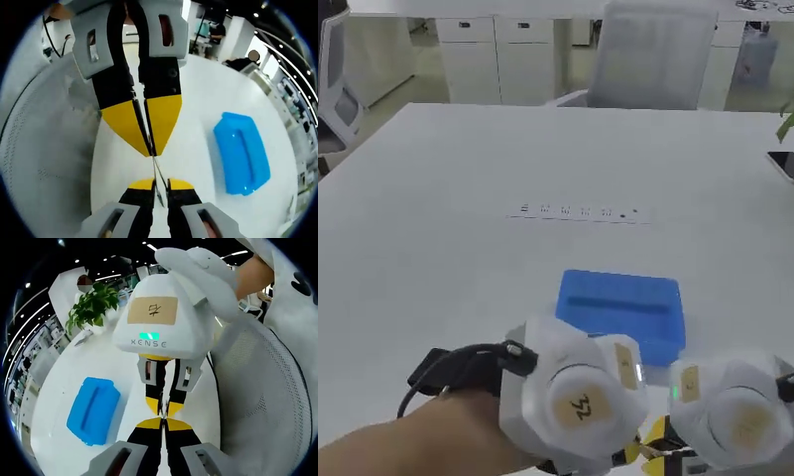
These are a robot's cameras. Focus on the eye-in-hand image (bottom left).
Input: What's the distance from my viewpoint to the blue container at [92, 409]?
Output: 0.235 metres
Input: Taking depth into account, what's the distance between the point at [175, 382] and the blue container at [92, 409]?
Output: 0.271 metres
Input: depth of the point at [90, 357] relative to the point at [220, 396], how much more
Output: 0.203 metres
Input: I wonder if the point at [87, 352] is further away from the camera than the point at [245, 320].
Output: yes
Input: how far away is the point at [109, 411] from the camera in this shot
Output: 0.211 metres
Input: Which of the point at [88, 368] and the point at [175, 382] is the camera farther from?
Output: the point at [88, 368]
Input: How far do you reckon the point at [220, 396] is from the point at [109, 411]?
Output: 0.266 metres
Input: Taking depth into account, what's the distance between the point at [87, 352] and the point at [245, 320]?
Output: 0.678 metres
